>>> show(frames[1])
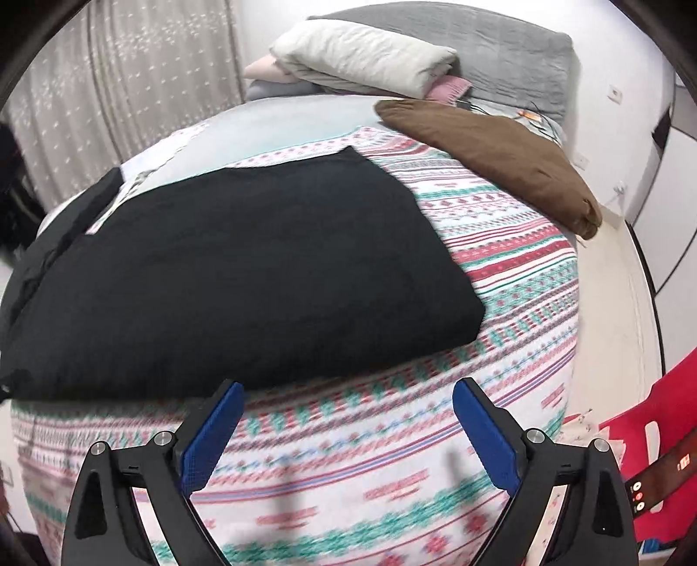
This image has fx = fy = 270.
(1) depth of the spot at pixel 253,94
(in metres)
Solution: about 1.258m
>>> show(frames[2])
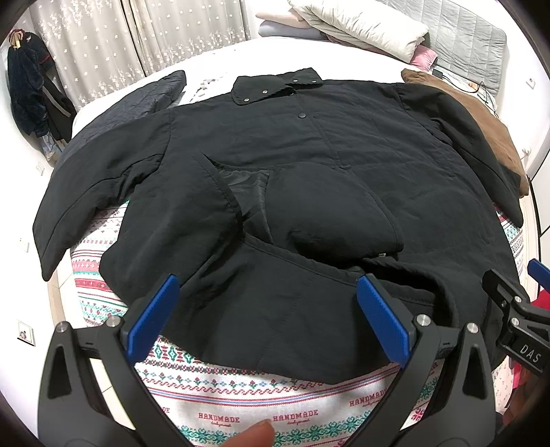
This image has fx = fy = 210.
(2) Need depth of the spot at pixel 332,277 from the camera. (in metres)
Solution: about 0.135m
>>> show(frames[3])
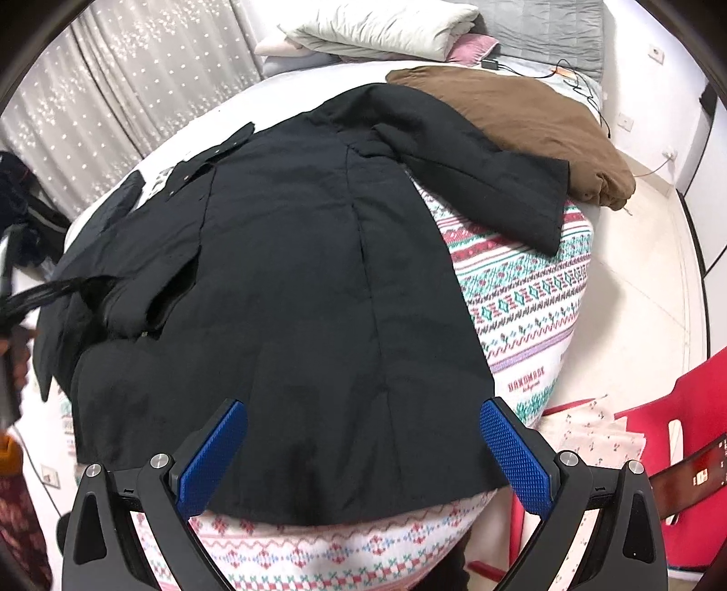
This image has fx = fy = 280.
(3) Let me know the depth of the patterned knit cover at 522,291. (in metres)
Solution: about 0.236m
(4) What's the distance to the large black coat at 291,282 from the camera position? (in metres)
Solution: about 0.259m
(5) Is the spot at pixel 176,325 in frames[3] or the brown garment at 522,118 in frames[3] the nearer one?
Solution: the spot at pixel 176,325 in frames[3]
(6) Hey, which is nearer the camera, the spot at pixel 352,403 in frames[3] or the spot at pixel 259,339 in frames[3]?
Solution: the spot at pixel 352,403 in frames[3]
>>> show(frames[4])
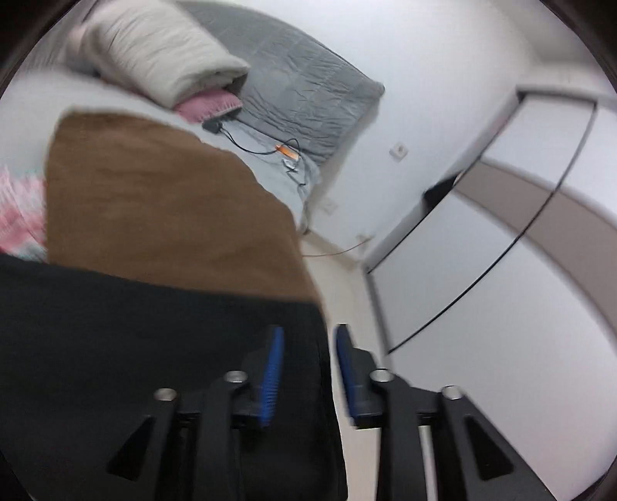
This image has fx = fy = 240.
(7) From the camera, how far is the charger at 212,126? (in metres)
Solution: about 0.691m
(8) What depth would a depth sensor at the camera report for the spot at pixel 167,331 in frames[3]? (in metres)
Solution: about 0.241m
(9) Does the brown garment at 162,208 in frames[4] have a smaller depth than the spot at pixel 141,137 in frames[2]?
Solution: yes
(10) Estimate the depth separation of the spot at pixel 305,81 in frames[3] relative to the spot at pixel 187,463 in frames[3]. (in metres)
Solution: about 0.755m
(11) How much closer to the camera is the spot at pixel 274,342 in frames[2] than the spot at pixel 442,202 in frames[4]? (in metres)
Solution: 1.104m
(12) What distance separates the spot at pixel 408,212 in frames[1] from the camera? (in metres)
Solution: about 0.282m
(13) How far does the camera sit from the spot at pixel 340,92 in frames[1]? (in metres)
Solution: about 1.061m
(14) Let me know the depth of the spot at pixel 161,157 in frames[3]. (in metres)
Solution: about 0.771m
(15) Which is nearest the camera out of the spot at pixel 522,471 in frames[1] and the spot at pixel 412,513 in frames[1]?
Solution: the spot at pixel 522,471 in frames[1]
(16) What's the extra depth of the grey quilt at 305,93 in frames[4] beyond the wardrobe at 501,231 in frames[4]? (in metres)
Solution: about 0.144m
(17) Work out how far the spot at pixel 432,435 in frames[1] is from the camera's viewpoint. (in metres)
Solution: about 0.162m
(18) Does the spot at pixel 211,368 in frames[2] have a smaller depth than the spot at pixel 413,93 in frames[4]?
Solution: yes
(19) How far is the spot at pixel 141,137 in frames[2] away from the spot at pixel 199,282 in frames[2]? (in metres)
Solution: about 0.316m
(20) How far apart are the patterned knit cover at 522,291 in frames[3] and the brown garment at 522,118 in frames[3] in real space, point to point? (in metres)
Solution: about 0.356m
